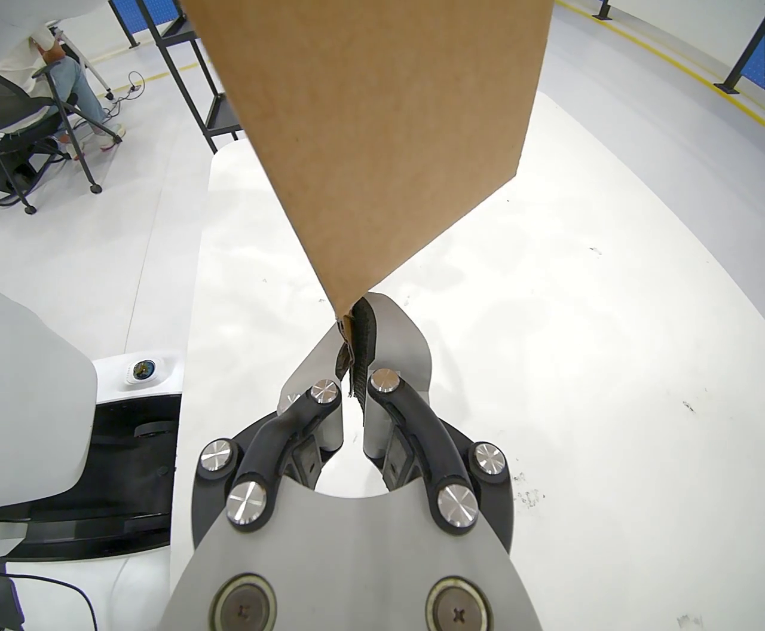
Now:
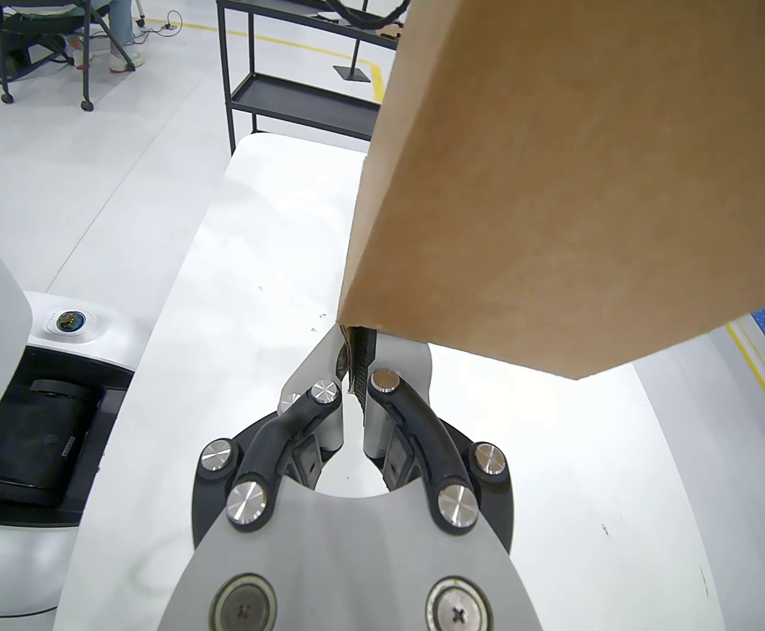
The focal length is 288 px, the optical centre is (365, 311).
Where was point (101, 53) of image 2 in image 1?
[88, 138]
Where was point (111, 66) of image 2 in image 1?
[101, 146]
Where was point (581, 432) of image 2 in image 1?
[637, 314]
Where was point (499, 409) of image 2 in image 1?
[533, 317]
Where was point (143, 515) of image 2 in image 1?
hidden
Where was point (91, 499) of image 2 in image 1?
[177, 495]
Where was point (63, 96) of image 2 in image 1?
[74, 189]
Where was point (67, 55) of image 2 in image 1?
[62, 152]
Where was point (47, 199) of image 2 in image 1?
[96, 279]
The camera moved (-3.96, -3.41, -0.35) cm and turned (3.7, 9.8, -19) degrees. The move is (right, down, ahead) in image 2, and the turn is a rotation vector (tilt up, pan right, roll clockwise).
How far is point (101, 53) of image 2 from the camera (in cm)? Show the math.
In image 1: (88, 138)
Lens distortion: too large to triangulate
Depth ≈ 160.0 cm
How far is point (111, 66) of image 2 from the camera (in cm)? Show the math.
In image 1: (101, 146)
Lens distortion: too large to triangulate
Depth ≈ 152.1 cm
